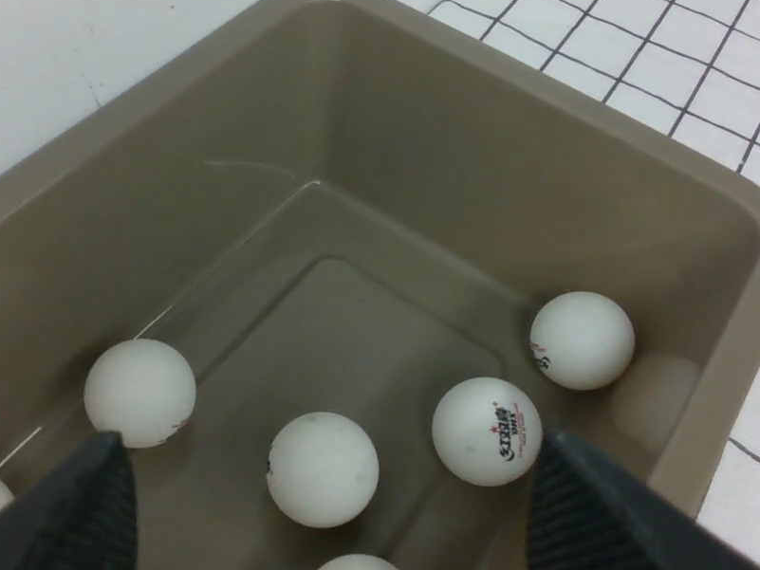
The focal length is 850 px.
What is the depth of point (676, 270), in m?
0.34
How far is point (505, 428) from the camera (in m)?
0.31
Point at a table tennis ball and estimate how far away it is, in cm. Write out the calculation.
Location: (323, 468)
Edges: (318, 527), (327, 413)
Size in pixels = √((327 - 318)² + (527 - 413)²) = 114 px
Real size ≈ 3.9 cm
Distance = focal length · real size / size in pixels = 850 · 3.9 / 114 = 29.1 cm
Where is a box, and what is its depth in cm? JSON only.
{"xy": [318, 212], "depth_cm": 40.9}
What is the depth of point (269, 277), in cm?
38.3
